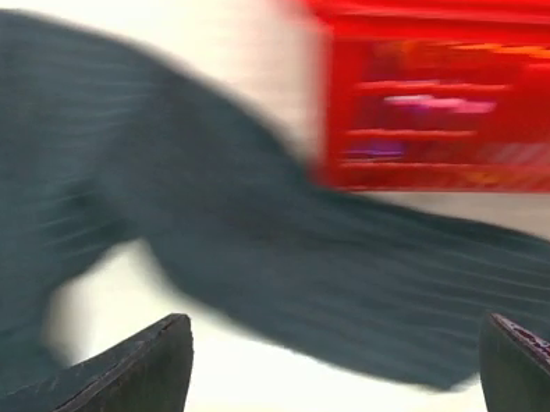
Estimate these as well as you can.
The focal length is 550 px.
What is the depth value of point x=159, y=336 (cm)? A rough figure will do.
12 cm
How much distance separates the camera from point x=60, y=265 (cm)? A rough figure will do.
36 cm
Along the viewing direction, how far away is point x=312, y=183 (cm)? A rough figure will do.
38 cm
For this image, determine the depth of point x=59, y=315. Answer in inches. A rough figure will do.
14 in
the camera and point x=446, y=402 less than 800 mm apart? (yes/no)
Yes
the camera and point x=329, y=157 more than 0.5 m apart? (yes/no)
No
